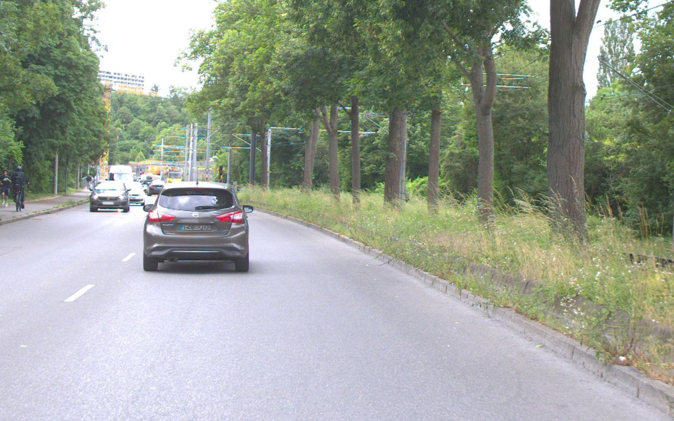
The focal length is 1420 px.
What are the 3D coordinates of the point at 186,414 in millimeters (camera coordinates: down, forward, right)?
(1307, 9137, -968)

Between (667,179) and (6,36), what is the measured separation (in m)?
33.6

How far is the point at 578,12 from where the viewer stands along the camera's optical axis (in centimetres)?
2482

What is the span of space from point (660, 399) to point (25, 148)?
61537mm

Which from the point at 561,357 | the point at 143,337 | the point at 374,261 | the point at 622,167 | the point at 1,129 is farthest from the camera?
the point at 622,167

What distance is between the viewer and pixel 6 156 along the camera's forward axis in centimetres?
6864

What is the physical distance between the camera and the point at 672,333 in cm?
1116

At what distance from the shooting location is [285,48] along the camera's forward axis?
5456cm

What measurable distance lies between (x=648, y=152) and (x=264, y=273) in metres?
41.7

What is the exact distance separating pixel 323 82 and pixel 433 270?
2260 cm

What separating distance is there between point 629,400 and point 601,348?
1096 mm

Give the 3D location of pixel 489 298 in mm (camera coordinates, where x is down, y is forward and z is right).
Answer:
(1080, 17584, 1885)

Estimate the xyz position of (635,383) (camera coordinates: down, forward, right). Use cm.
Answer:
(127, 1053, 220)

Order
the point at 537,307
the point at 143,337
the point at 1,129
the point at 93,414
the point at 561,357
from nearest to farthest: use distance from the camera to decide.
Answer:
the point at 93,414, the point at 561,357, the point at 143,337, the point at 537,307, the point at 1,129

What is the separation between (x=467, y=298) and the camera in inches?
748

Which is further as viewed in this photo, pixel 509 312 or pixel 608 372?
pixel 509 312

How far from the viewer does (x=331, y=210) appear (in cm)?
4954

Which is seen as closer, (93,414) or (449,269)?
(93,414)

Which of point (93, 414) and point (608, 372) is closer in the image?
point (93, 414)

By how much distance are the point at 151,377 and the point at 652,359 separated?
3.86 m

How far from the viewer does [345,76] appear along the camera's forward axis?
44494mm

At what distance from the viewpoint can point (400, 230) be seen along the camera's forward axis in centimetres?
3153

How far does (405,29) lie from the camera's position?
74.7 feet
